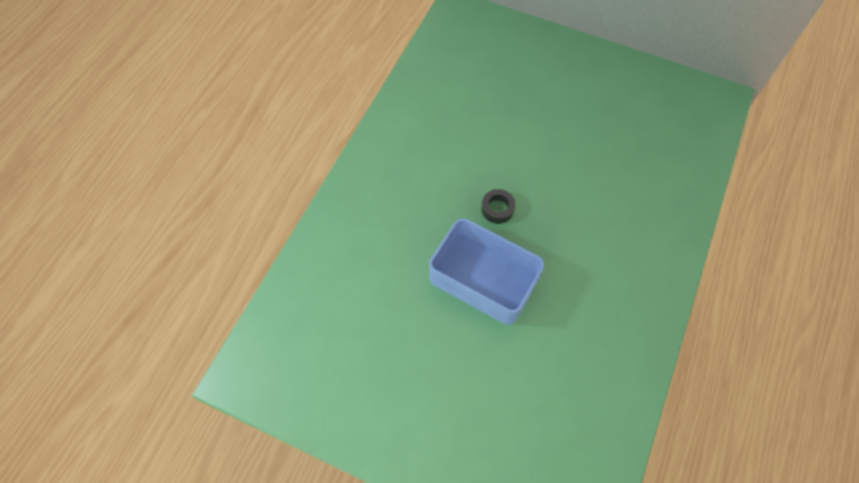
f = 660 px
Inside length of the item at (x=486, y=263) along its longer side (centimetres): 13.7
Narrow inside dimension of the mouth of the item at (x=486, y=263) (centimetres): 9.0
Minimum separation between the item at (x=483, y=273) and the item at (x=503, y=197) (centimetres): 4.0
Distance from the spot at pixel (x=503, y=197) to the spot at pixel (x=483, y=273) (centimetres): 12.8
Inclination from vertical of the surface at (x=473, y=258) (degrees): 90
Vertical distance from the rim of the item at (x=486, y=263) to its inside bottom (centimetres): 4.7
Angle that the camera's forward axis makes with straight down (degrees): 27
